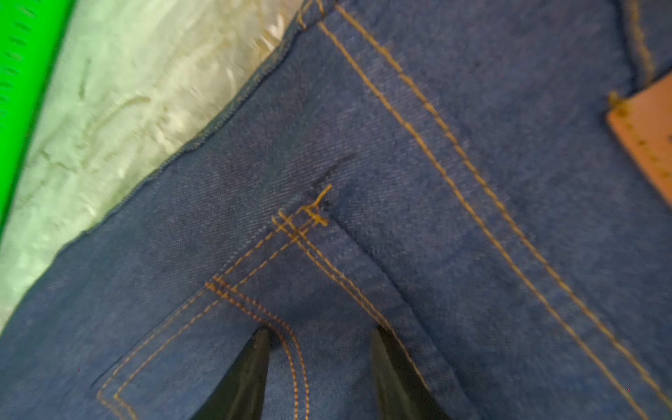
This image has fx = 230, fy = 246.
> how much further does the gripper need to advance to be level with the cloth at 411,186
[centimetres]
~1.5 cm
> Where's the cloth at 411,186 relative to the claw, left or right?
right
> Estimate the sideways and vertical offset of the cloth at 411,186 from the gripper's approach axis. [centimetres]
right by 3.4 cm, up by 5.6 cm
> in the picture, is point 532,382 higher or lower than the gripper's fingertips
lower
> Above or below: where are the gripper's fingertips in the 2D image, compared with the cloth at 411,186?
below
